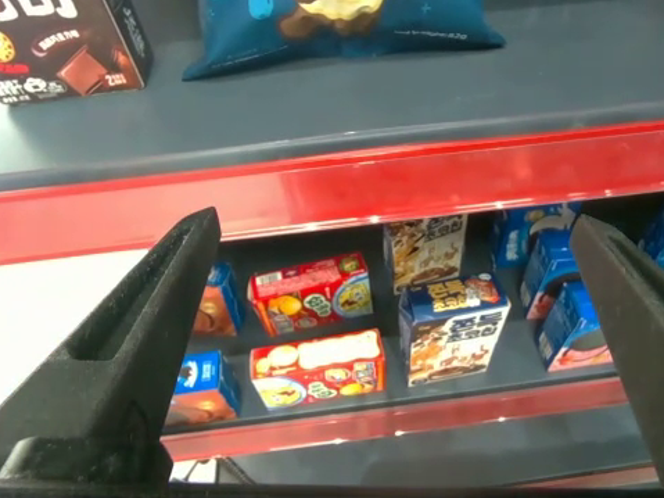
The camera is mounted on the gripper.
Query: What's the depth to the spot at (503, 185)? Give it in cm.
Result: About 25.2 cm.
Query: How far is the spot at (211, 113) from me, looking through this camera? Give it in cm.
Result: Roughly 27.3 cm from the viewpoint.
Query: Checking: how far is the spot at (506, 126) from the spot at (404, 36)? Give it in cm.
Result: ~9.0 cm
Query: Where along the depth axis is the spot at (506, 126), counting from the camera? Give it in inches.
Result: It's 9.5 in away.
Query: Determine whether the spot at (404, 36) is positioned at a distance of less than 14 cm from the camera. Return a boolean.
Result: False
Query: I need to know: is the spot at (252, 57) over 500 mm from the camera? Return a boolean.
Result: False
